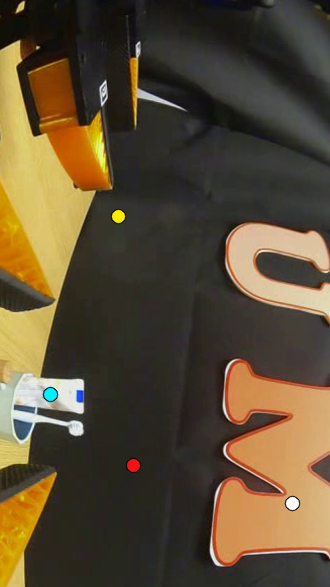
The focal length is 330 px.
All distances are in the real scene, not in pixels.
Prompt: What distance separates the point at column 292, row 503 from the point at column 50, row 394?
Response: 47.4 cm

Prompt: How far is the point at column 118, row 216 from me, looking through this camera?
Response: 81.0 cm

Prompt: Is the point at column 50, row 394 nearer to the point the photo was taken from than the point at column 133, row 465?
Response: yes

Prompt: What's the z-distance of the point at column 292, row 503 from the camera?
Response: 42.8 cm

